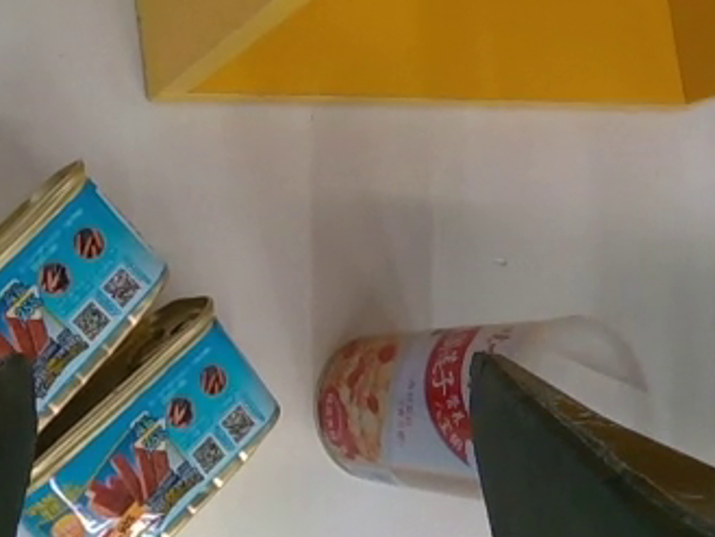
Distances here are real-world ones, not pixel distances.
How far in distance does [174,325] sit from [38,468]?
0.072 meters

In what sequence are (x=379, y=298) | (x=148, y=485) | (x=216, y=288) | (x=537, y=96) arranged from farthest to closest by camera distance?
(x=537, y=96)
(x=379, y=298)
(x=216, y=288)
(x=148, y=485)

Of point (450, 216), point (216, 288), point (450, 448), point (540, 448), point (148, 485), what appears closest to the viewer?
point (540, 448)

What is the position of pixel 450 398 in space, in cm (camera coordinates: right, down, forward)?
(3.1, 4.5, 29.6)

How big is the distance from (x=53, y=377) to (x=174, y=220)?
0.338 feet

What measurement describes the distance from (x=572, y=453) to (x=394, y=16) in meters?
0.337

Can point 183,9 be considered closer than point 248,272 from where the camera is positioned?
Yes

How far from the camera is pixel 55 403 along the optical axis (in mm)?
257

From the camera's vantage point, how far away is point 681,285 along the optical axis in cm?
52.2

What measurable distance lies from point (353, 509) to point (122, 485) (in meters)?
0.137

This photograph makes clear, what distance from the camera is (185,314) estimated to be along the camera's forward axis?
29.9 centimetres

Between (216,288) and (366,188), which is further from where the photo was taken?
(366,188)

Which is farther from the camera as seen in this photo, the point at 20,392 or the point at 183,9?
the point at 183,9

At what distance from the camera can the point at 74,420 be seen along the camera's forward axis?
26.5 cm

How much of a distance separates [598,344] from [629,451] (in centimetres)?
20.1

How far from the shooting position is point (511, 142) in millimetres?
457

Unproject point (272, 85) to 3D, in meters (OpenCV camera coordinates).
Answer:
(-0.037, -0.079, 0.365)

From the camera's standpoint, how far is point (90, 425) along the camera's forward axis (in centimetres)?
26.0

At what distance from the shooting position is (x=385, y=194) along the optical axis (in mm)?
405

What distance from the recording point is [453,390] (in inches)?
11.65

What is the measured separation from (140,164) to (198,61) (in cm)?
5.7

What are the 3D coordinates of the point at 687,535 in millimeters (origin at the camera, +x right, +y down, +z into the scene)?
(29, 24, 78)

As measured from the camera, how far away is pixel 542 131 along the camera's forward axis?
47.1cm
